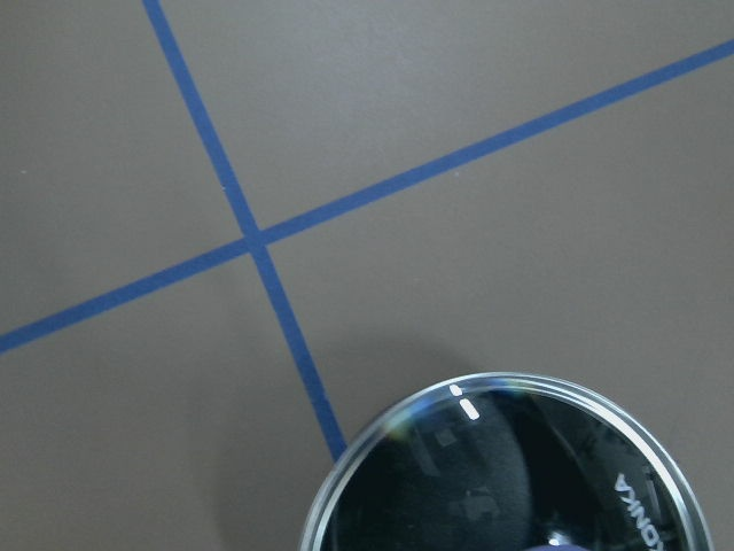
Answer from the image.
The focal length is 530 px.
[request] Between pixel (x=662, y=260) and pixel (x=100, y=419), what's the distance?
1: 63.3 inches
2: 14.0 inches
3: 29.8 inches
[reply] 2
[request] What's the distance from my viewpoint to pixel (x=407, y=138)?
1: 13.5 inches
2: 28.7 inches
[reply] 1
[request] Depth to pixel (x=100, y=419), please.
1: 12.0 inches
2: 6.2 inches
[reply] 1
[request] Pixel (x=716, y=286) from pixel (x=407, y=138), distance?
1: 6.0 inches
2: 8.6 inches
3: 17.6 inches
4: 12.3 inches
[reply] 2
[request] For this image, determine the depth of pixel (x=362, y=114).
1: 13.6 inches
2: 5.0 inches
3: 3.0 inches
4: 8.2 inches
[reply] 1
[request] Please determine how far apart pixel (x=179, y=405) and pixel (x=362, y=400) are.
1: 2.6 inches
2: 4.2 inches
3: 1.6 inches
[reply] 2
